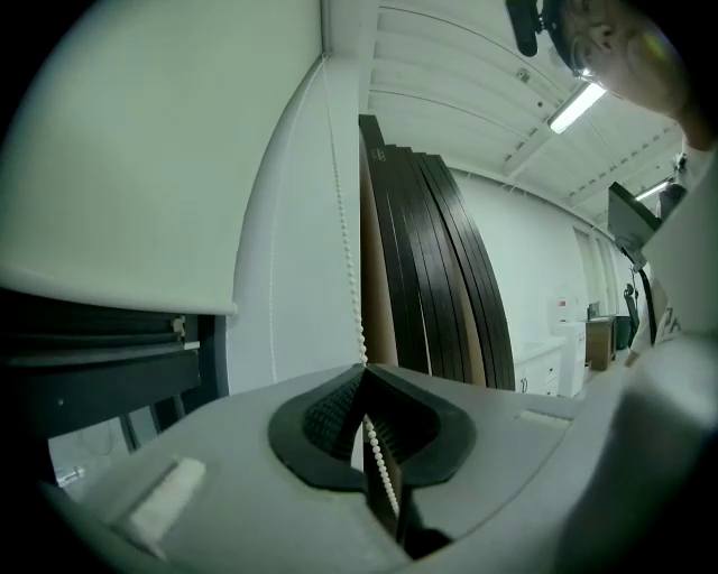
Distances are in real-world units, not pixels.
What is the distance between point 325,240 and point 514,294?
2.131m

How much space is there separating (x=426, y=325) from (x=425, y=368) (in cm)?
14.6

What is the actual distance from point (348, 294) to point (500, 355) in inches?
21.39

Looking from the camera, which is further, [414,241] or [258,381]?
[414,241]

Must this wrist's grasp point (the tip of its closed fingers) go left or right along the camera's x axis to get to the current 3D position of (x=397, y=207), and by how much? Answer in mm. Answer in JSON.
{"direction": "right", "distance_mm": 80}

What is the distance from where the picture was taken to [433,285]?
0.465 m

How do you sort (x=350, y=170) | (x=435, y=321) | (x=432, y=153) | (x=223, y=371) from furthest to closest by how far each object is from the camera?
(x=432, y=153)
(x=435, y=321)
(x=350, y=170)
(x=223, y=371)

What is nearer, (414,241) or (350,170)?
(350,170)

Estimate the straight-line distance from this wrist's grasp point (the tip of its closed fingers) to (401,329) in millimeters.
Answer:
231

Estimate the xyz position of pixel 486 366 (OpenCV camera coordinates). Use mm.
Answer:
(391, 253, 426)

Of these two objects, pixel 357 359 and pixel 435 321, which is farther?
pixel 435 321

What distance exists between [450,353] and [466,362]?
0.216 feet

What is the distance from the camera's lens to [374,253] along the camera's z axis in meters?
0.364

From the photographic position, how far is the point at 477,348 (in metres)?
0.444

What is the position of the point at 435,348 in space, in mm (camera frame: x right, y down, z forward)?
(208, 175, 430)

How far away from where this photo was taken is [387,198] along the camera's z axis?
378mm

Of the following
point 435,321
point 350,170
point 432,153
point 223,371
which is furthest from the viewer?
point 432,153

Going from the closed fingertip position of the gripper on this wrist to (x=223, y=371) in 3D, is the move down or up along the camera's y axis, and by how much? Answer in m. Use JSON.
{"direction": "down", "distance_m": 0.100}

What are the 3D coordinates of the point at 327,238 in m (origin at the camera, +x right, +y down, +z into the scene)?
(-0.061, -0.086, 0.301)

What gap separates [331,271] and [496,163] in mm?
2764

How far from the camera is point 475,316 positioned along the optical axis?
1.506ft

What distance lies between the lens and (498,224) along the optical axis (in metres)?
1.654

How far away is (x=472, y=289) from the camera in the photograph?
0.471 metres

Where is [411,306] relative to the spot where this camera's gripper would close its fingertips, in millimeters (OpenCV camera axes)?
(95, -9, 226)

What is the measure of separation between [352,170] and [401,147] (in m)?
0.439

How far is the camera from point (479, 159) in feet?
5.246

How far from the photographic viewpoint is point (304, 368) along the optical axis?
25.4 centimetres
